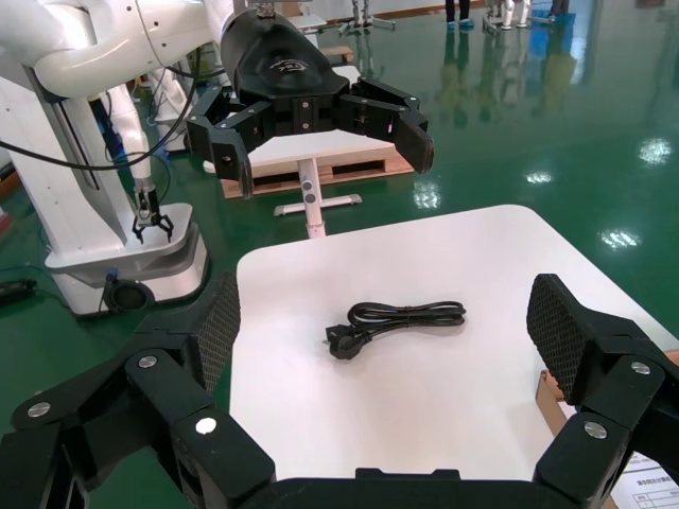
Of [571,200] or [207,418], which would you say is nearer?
[207,418]

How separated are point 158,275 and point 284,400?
1.654 metres

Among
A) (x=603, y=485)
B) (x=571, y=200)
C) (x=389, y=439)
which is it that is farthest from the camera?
(x=571, y=200)

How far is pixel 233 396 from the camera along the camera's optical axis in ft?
1.840

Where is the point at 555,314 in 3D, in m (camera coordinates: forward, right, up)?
(0.127, 0.061, -0.017)

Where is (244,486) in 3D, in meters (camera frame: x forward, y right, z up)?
(0.069, -0.014, -0.035)

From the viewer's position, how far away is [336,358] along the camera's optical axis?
1.967ft

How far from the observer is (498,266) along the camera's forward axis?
2.503 feet

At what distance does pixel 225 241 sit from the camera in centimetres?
247.6

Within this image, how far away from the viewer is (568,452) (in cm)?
7.3

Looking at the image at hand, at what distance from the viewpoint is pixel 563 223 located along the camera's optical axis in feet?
7.246

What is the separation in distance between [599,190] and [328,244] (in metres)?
2.155

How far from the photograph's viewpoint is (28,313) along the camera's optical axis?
2130mm

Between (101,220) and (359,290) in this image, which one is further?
(101,220)

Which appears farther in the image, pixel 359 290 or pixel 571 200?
pixel 571 200

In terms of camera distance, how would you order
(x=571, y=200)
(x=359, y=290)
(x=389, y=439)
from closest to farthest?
(x=389, y=439) → (x=359, y=290) → (x=571, y=200)

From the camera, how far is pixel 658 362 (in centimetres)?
9.8

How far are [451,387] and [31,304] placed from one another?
7.379 feet

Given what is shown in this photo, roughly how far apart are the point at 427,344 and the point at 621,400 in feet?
1.804

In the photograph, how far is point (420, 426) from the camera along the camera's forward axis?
51.5 centimetres

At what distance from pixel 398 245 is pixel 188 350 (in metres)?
0.735

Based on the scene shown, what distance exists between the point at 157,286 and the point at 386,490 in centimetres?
215.1

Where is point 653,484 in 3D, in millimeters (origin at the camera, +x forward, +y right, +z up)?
(420, 297, -218)
